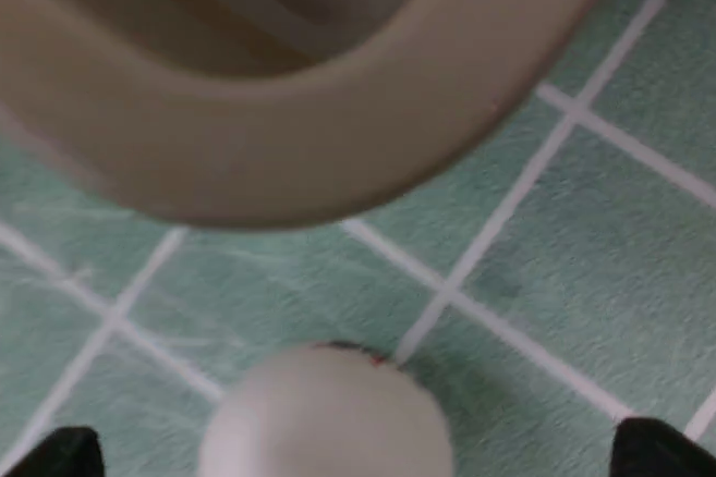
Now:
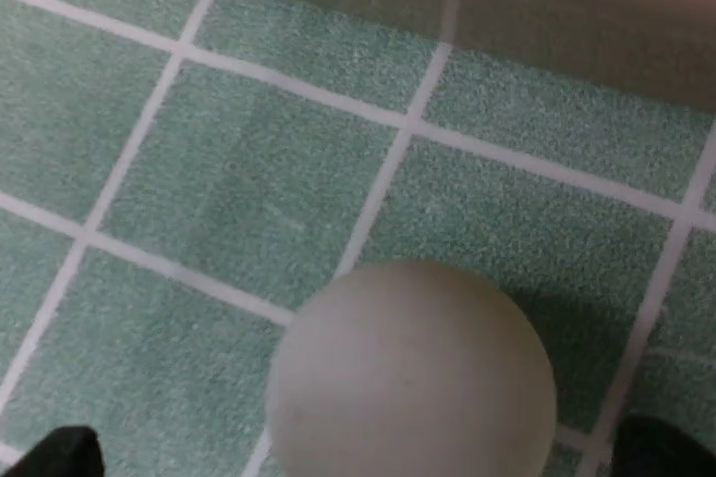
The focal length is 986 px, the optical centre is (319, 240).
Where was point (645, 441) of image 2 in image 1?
on the gripper
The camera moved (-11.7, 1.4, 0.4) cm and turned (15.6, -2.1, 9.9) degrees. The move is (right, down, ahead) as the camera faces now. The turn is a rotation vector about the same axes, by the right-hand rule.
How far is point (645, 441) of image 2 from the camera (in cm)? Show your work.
In image 1: it moves with the camera, so can't triangulate
Depth by eye ≈ 10.8 cm
